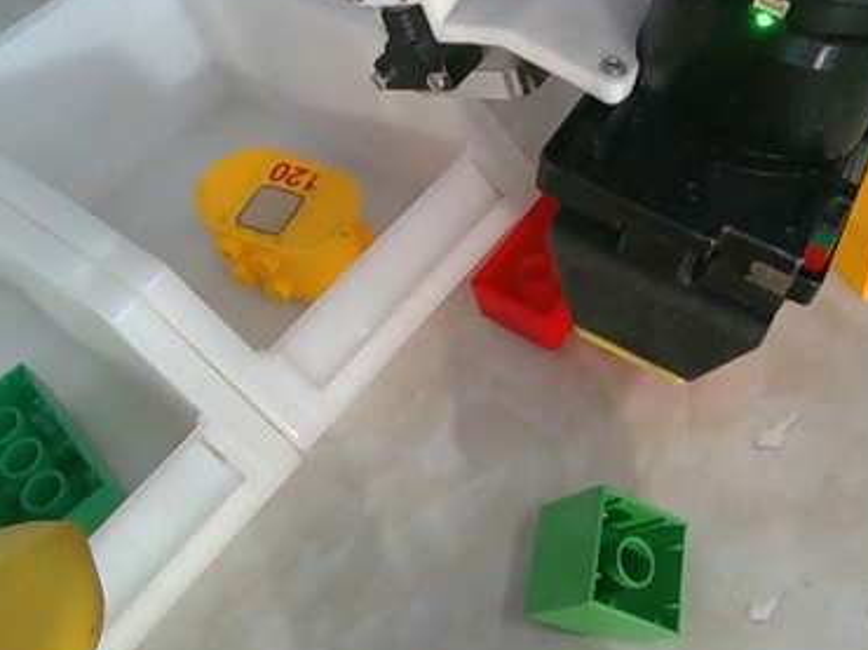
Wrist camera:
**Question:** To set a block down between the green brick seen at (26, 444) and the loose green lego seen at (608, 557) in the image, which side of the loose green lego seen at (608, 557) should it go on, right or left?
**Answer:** left

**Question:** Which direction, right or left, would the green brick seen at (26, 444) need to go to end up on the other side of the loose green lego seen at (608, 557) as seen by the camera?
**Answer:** right

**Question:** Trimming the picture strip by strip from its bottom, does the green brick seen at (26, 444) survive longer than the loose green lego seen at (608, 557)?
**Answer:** yes

